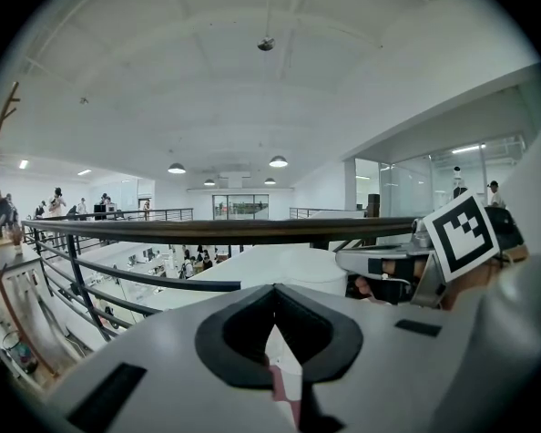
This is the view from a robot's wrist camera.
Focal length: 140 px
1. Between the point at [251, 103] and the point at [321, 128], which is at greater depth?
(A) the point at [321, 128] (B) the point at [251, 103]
A
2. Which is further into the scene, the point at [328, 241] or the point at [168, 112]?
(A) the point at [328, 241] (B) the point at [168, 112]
B
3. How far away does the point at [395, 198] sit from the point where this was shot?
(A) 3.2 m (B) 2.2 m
A
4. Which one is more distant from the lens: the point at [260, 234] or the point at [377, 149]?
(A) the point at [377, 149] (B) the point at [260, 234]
A
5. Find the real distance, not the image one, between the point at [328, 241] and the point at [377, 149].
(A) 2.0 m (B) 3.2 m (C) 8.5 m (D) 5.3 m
B
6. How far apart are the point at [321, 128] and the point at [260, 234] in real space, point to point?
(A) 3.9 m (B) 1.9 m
A
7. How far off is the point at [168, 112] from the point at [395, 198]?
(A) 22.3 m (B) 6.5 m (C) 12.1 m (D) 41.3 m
B
